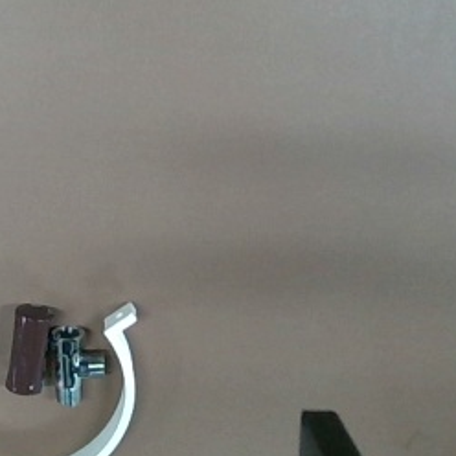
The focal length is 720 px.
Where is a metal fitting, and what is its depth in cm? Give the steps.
Position in the image: (70, 364)
Edges: (78, 328), (78, 405)
Apparent span = 405 − 328 = 77 px
Physical span ≈ 6.0 cm
Depth = focal length × physical span / apparent span = 720 × 6.0 / 77 = 56.1 cm
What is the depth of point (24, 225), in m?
0.523
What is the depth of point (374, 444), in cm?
59.1
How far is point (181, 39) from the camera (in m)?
0.510
